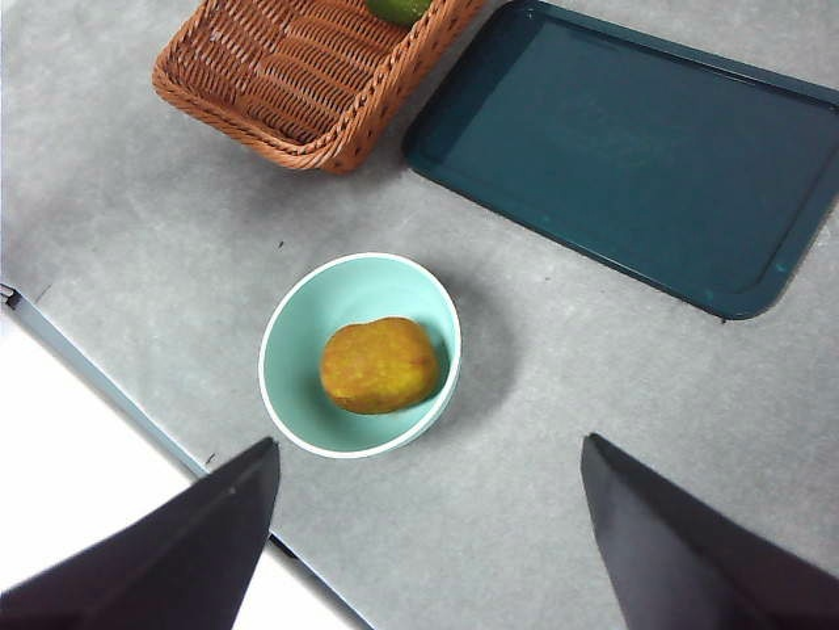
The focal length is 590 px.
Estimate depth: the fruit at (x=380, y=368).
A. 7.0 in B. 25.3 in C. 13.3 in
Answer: C
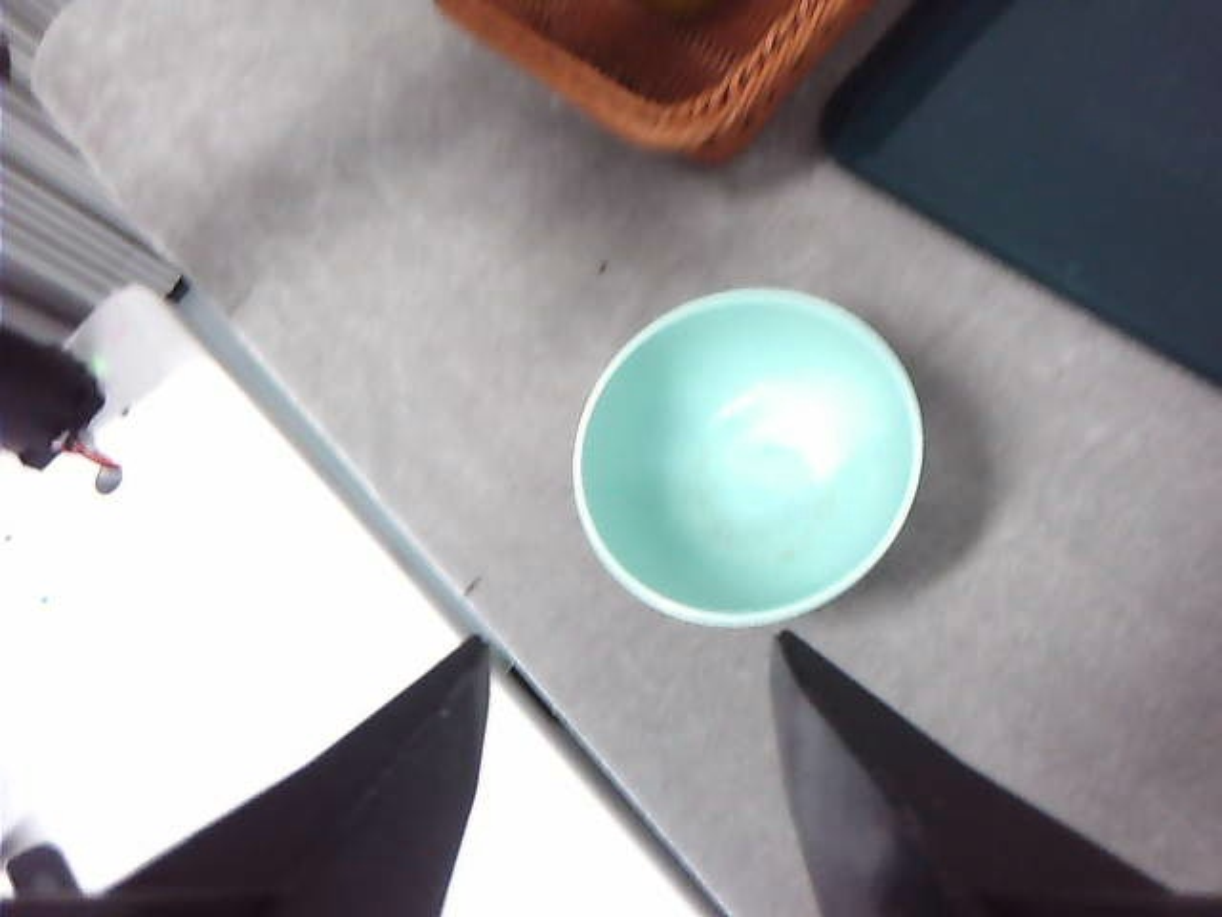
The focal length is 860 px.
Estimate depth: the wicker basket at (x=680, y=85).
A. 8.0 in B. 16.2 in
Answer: B
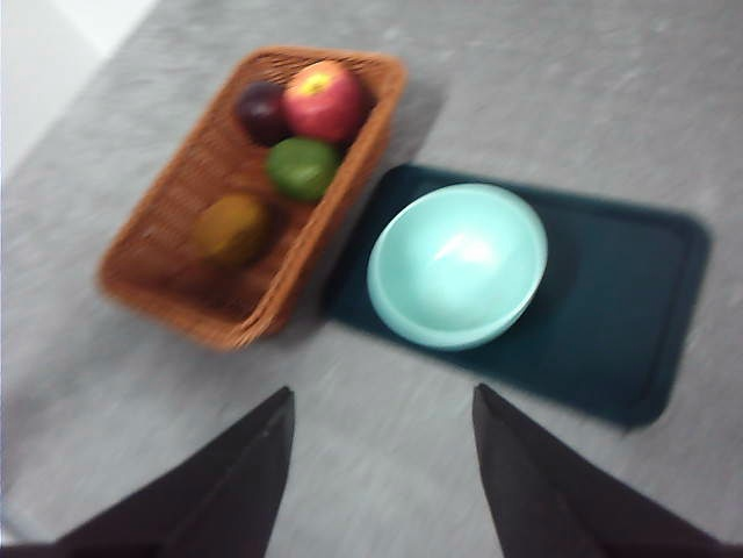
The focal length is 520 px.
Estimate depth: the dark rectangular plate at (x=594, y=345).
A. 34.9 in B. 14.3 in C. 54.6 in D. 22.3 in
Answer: B
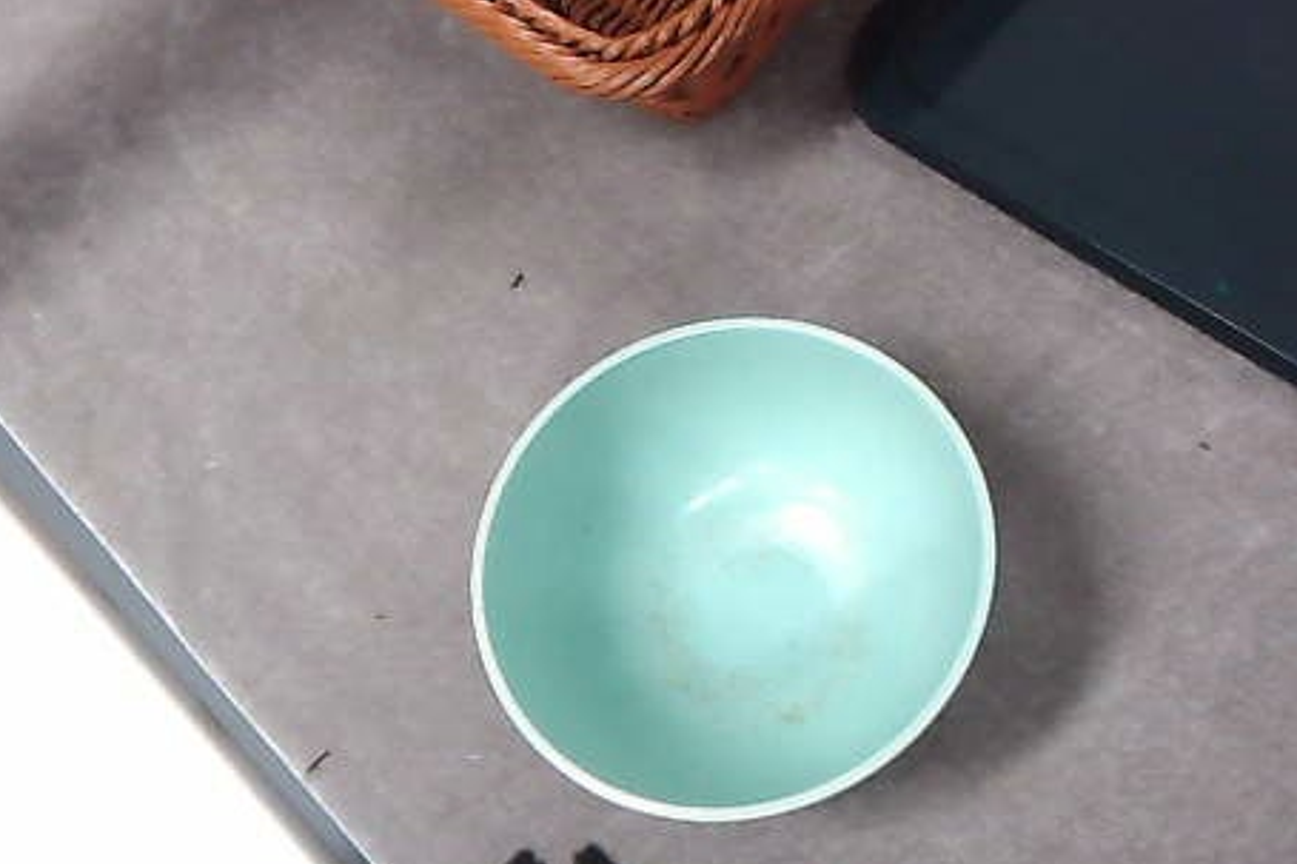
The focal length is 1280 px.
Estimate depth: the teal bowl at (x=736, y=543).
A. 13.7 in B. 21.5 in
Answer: A
